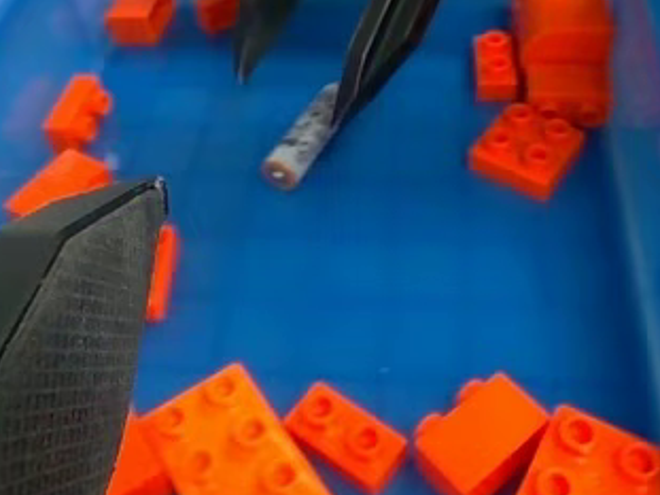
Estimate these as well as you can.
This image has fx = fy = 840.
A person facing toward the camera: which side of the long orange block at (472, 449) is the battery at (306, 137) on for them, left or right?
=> right
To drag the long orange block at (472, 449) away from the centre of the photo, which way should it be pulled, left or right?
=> right
